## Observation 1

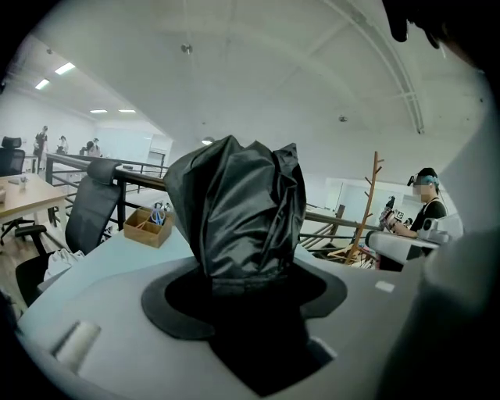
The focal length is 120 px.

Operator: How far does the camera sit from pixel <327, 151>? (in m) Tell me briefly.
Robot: The z-distance from the camera to pixel <327, 151> is 3.80 metres.
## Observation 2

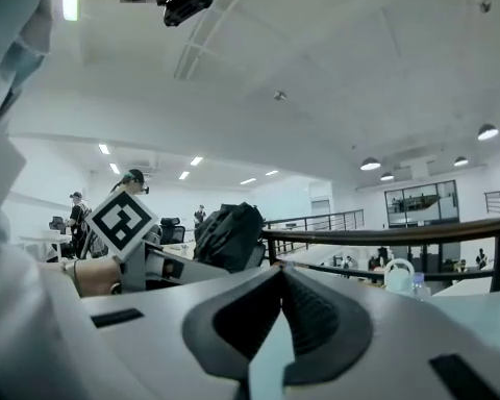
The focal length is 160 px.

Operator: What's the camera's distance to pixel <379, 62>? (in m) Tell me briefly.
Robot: Pixel <379, 62> lies at roughly 1.56 metres from the camera.
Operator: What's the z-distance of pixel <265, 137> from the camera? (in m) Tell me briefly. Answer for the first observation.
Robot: Relative to the camera, pixel <265, 137> sits at a depth of 4.91 metres.
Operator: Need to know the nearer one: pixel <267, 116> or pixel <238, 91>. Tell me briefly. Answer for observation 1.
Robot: Between pixel <267, 116> and pixel <238, 91>, the lens is nearest to pixel <238, 91>.
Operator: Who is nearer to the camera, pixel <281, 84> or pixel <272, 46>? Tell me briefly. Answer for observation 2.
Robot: Checking pixel <281, 84> against pixel <272, 46>, the one with less depth is pixel <272, 46>.
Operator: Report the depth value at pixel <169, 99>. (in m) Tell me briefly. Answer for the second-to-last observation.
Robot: The z-distance from the camera to pixel <169, 99> is 2.25 metres.
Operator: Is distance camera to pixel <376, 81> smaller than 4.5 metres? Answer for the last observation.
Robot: yes
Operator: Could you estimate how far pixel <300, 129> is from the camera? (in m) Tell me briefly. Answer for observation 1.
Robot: Pixel <300, 129> is at a depth of 3.69 metres.
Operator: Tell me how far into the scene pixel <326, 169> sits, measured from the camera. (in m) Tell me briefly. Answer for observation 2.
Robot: From the lens, pixel <326, 169> is about 4.36 metres away.
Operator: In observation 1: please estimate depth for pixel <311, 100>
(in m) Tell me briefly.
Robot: The z-distance from the camera to pixel <311, 100> is 2.29 metres.
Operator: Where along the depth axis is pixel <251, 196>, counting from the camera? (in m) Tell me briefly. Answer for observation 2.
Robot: The camera is separated from pixel <251, 196> by 6.65 metres.
